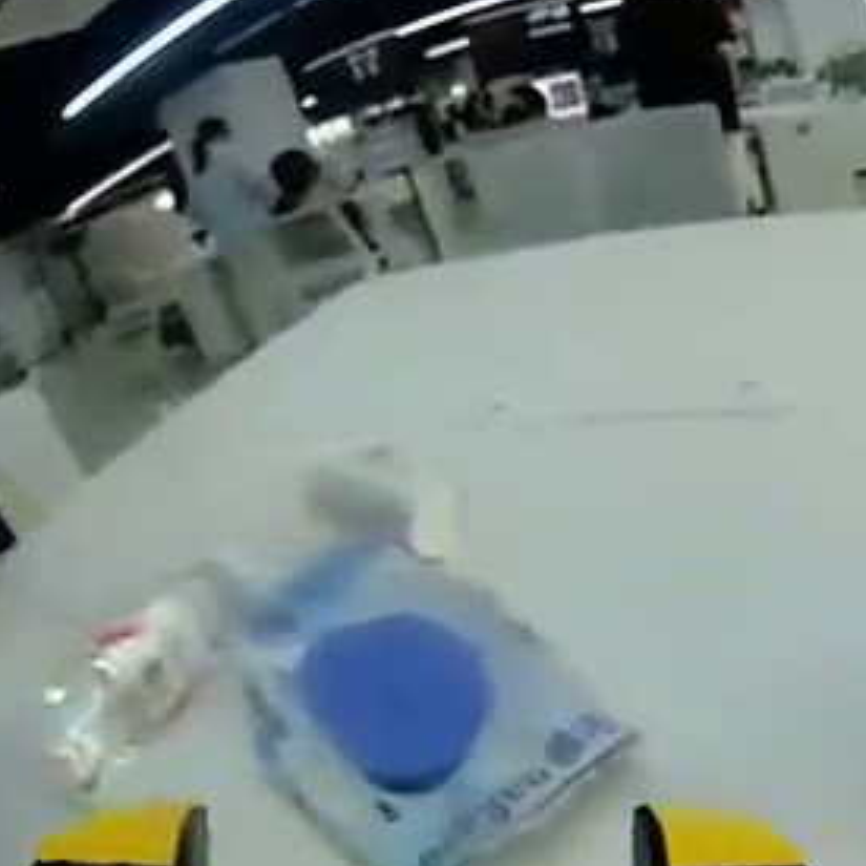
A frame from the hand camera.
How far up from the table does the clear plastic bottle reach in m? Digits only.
0.053
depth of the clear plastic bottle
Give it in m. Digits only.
0.317
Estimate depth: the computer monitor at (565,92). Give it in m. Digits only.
2.784
